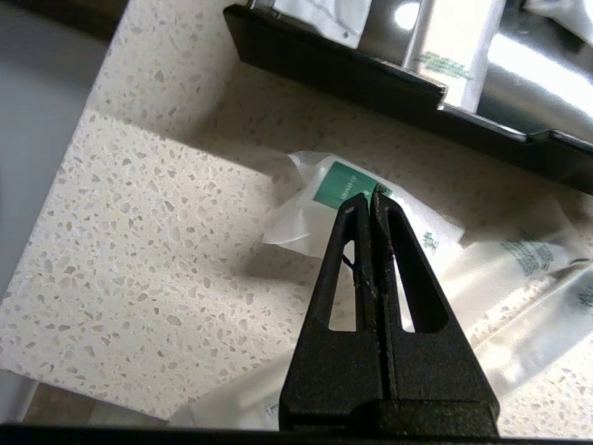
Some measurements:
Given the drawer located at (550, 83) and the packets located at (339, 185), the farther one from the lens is the drawer.
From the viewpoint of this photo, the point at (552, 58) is 0.191 metres away.
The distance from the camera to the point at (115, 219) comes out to 0.198 metres.
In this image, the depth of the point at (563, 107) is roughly 0.191 metres.
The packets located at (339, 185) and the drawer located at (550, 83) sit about 0.130 metres from each other.
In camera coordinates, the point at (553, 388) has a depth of 0.189 metres.
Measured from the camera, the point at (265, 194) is 0.196 metres away.
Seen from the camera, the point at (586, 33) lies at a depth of 0.182 metres.
